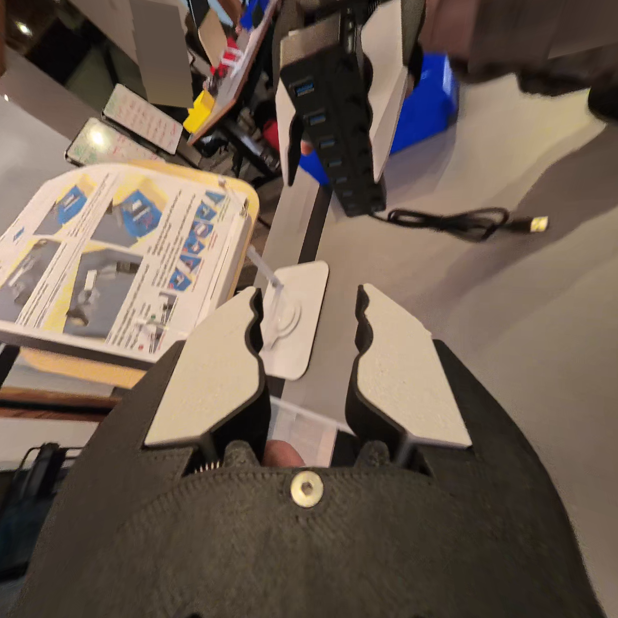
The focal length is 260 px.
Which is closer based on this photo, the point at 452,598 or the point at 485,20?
the point at 452,598

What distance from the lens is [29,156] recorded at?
317.9 centimetres

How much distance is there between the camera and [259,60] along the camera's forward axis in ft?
7.155

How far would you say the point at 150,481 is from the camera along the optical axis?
0.176 feet

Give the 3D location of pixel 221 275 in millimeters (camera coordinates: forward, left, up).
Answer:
(349, 118, 45)

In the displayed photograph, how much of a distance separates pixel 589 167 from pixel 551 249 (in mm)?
103

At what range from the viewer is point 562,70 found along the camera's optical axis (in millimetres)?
233

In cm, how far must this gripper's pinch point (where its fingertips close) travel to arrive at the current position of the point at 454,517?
11.1

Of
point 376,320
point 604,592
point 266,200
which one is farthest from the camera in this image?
point 266,200

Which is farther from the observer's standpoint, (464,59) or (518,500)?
(464,59)

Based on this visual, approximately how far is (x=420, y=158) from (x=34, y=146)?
4.870 meters

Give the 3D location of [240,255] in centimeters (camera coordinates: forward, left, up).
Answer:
(37.8, 10.0, 7.9)

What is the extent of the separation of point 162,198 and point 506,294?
18.79 inches

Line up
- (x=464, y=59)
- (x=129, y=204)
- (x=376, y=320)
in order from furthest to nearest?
1. (x=129, y=204)
2. (x=464, y=59)
3. (x=376, y=320)

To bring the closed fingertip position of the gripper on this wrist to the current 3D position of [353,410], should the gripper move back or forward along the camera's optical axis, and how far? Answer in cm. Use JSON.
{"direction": "back", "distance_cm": 6.8}

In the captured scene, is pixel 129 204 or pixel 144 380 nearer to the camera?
pixel 144 380

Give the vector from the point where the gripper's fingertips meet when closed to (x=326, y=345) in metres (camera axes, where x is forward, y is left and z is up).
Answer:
(0.279, -0.029, -0.070)

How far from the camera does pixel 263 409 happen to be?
0.074m

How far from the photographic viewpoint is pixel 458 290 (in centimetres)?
32.4

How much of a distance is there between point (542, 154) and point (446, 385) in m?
0.409

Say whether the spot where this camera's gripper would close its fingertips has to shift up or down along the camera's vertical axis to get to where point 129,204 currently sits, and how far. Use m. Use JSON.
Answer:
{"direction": "up", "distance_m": 0.145}

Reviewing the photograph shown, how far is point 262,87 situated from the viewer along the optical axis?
9.566 ft

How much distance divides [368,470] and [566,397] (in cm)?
28.7

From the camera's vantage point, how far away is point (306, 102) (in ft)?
0.557

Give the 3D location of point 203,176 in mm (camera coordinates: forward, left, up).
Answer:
(417, 170, 212)

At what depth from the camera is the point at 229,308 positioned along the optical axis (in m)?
0.107

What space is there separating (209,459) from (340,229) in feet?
1.595
